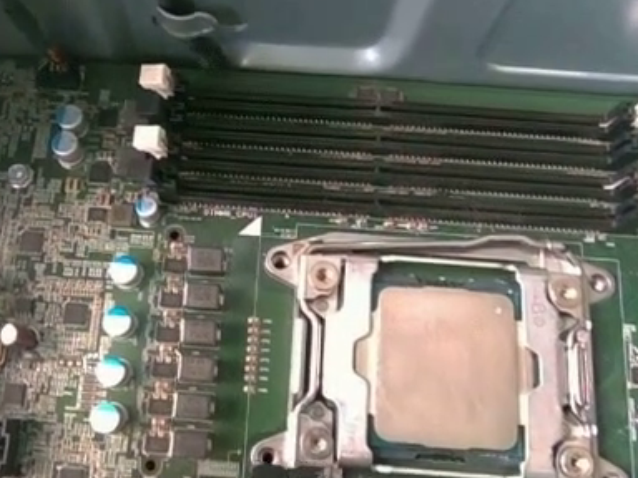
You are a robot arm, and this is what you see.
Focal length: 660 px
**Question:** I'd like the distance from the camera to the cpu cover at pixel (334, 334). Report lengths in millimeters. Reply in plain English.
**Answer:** Estimated at 185 mm.

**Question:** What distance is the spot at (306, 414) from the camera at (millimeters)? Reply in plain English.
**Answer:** 181 mm or so.

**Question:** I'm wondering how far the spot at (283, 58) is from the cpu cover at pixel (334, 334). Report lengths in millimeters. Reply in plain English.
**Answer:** 90 mm or so.

